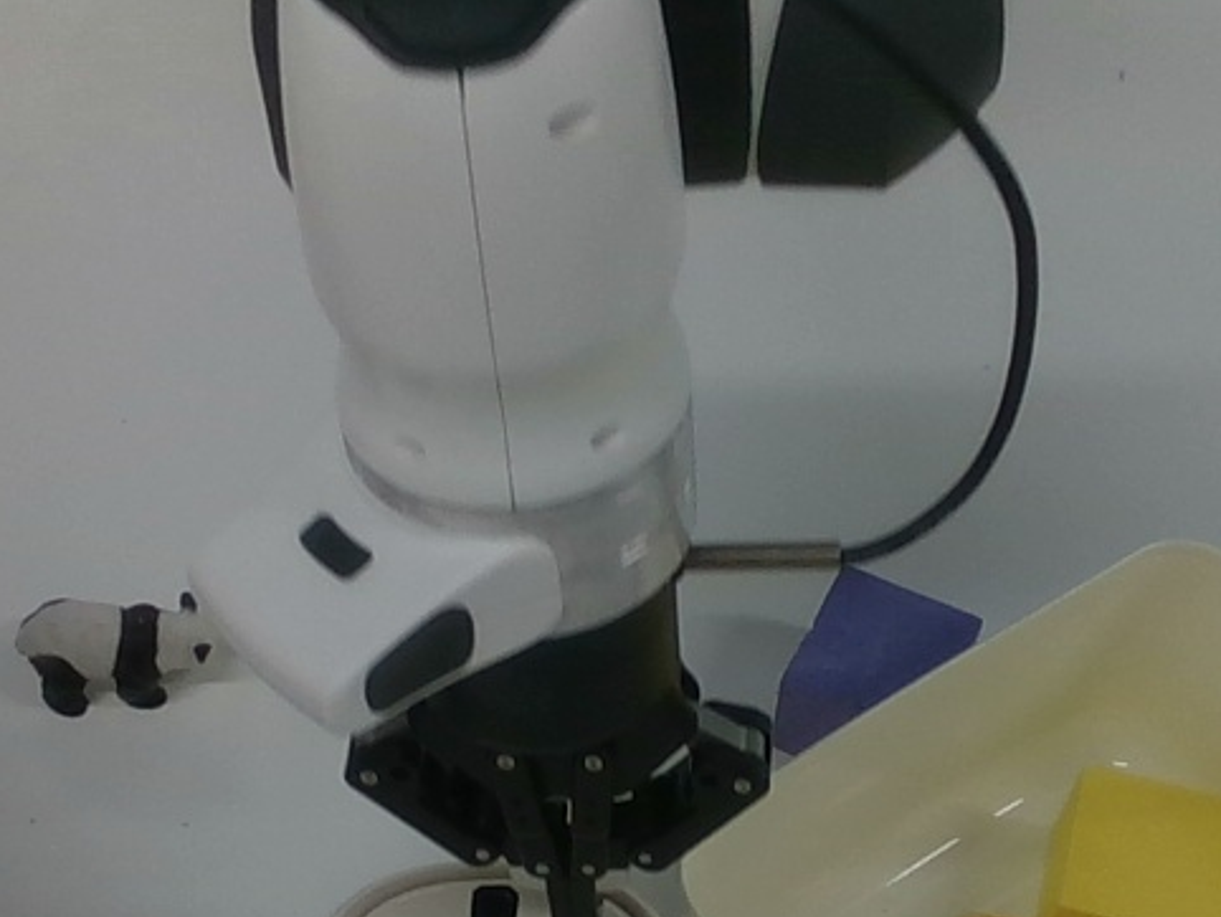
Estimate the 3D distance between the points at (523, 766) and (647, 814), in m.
0.059
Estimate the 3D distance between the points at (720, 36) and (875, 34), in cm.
3.6
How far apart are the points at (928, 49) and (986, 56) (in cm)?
2.5
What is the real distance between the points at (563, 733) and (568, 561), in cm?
7.3
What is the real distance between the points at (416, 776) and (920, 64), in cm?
25.4
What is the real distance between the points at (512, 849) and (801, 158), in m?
0.240
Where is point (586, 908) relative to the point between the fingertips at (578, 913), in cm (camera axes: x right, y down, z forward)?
0.3, -0.3, -2.3
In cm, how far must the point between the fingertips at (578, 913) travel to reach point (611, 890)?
2.7
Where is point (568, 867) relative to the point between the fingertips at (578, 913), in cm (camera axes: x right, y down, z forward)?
-0.3, -1.6, -2.4
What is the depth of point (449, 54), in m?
0.444
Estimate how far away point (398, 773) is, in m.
0.671
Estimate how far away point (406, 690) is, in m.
0.547
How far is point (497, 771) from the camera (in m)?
0.649
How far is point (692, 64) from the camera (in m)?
0.531
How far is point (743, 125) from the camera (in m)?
0.545
